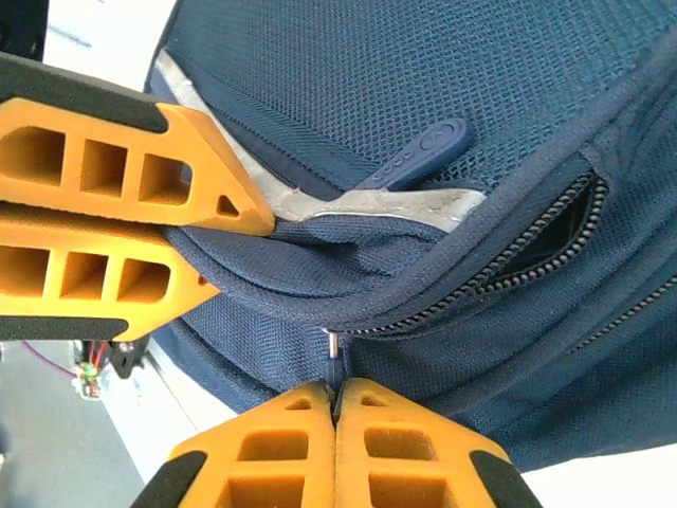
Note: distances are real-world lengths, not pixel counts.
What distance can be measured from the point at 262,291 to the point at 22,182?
4.8cm

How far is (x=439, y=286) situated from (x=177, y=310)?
0.196ft

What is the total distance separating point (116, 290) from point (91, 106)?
0.122ft

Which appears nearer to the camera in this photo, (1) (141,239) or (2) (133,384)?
(1) (141,239)

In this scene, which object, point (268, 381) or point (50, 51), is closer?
point (268, 381)

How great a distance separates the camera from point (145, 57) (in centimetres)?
45.1

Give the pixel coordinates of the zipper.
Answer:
(550, 228)

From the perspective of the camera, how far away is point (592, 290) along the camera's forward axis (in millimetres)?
86

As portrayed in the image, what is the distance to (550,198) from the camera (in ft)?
0.253

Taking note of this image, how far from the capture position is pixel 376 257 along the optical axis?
8.9 centimetres

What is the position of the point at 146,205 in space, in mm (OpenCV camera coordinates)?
(-40, -10, 85)

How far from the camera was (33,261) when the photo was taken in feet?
0.278

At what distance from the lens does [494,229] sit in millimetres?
76

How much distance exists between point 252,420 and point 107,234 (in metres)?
0.048

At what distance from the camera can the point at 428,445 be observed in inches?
2.68

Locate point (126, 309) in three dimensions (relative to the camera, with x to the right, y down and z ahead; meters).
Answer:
(-0.047, 0.012, 0.090)

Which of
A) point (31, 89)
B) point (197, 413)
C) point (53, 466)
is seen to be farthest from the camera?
point (53, 466)

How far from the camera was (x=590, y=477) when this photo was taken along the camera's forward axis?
165mm
